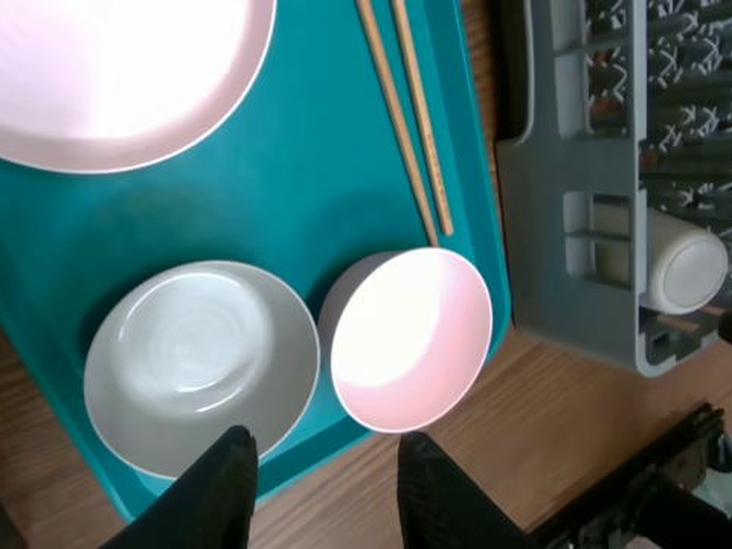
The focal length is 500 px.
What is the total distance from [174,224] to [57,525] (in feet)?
0.62

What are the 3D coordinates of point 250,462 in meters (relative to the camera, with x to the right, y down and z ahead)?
(-0.022, 0.035, 0.092)

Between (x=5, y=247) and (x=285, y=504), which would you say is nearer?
(x=5, y=247)

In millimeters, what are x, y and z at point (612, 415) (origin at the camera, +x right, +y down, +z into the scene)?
(250, 144, 521)

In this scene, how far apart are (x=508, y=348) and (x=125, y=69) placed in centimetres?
34.5

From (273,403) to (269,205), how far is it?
11.8 cm

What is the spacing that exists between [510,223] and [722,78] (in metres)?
0.23

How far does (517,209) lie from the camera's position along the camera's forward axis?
37.6cm

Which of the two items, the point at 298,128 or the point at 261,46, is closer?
the point at 261,46

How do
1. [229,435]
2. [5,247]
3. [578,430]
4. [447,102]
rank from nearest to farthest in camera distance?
[229,435] < [5,247] < [447,102] < [578,430]

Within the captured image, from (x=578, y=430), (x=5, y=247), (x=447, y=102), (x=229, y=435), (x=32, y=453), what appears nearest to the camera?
(x=229, y=435)

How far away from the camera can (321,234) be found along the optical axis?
31.3 centimetres

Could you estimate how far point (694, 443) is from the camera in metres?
0.56

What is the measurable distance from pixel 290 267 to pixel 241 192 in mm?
56

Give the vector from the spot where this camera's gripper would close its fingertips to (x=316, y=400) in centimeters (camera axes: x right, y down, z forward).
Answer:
(-2.7, 5.3, 24.5)

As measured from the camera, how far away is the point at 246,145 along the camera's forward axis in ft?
0.91

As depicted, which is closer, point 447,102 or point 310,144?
point 310,144

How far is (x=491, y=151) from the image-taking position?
0.37m

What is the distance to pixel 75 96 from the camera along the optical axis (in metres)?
0.23

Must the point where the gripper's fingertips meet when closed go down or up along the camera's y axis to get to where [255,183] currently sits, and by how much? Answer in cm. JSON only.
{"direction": "up", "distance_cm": 8.7}

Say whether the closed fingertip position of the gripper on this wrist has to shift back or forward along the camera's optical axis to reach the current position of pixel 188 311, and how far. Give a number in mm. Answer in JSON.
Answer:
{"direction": "forward", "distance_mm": 185}

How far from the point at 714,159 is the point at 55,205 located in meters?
0.48

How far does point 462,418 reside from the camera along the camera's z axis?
0.42 m

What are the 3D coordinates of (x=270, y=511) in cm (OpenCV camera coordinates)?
(-6.8, 16.9, 34.6)

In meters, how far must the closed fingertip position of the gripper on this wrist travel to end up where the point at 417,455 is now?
0.02

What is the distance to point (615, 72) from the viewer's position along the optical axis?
288 mm

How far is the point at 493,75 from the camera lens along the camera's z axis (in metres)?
0.35
